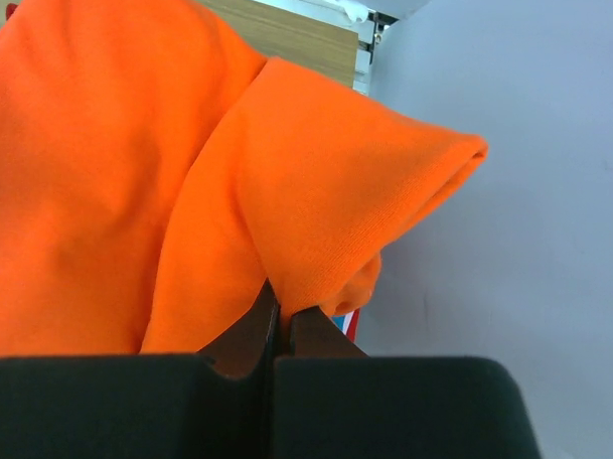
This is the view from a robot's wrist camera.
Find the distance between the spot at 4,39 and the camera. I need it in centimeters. 15.8 centimeters or so.
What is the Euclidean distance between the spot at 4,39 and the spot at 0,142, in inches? My estimate is 1.7 inches.
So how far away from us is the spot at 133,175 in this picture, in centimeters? It's about 16.8 centimeters away.
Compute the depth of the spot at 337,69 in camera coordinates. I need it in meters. 0.351 meters.
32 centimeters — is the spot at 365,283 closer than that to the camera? Yes
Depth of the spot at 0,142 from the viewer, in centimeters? About 15.4 centimeters.
